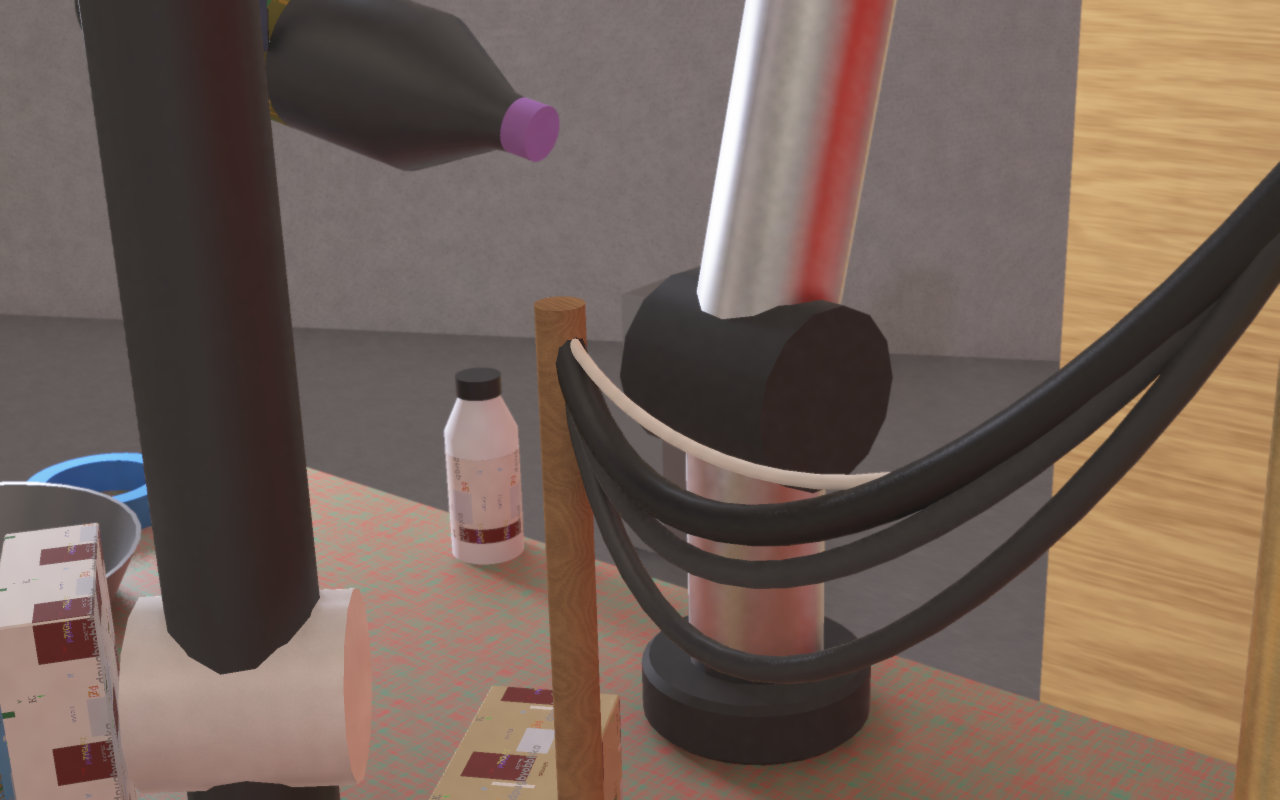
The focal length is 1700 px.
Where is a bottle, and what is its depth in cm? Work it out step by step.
Location: (483, 471)
Endpoints: (477, 368), (489, 563)
Span in pixels = sqrt((489 - 477)^2 + (563 - 368)^2) = 195 px
Real span ≈ 13.0 cm
Depth = focal length * real span / span in pixels = 1700 * 13.0 / 195 = 113.3 cm
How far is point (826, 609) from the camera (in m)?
3.059
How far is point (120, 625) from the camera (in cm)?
105.7
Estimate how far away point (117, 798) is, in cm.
68.0
